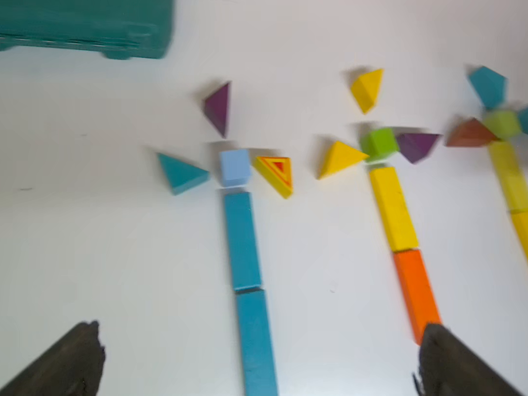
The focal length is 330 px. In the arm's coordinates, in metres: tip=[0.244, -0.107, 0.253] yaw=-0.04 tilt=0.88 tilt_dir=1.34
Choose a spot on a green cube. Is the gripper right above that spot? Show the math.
Green cube: at (379, 143)
Spot straight below the gripper: (205, 312)
Error right in the image ≈ 0.191 m
Error up in the image ≈ 0.169 m
Image right, in the arm's axes = (cos(yaw), sin(yaw)) = (cos(-0.04), sin(-0.04)) = (0.999, -0.040)
Image up, in the arm's axes = (-sin(yaw), cos(yaw)) = (0.040, 0.999)
Move = error right × image right + error up × image up = 0.191 × (0.999, -0.040) + 0.169 × (0.040, 0.999) = (0.198, 0.161) m
New position = tip + move = (0.244, -0.107) + (0.198, 0.161) = (0.442, 0.054) m
Length of the move = √(0.198² + 0.161²) = 0.255 m
Lined up (within 0.02 m)? 0.255 ≥ 0.02, so no
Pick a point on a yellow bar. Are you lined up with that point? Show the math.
Yellow bar: at (388, 194)
Spot straight below the gripper: (205, 312)
Error right in the image ≈ 0.206 m
Error up in the image ≈ 0.116 m
Image right, in the arm's axes = (cos(yaw), sin(yaw)) = (cos(-0.04), sin(-0.04)) = (0.999, -0.040)
Image up, in the arm's axes = (-sin(yaw), cos(yaw)) = (0.040, 0.999)
Move = error right × image right + error up × image up = 0.206 × (0.999, -0.040) + 0.116 × (0.040, 0.999) = (0.210, 0.108) m
New position = tip + move = (0.244, -0.107) + (0.210, 0.108) = (0.454, 0.001) m
Length of the move = √(0.210² + 0.108²) = 0.236 m
Lined up (within 0.02 m)? 0.236 ≥ 0.02, so no
